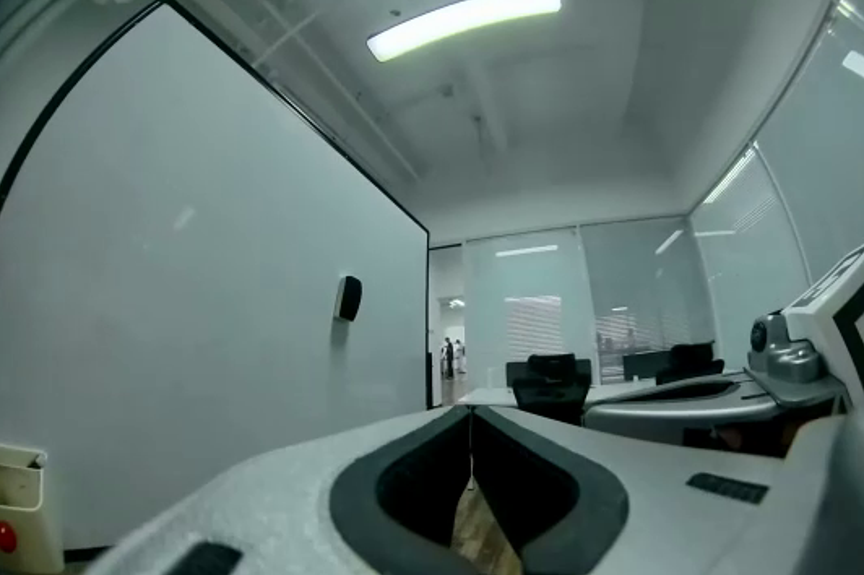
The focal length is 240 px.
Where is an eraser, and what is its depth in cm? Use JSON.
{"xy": [348, 298], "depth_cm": 56.7}
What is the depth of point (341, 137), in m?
2.22
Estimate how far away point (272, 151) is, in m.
0.40
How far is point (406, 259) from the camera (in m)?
0.94
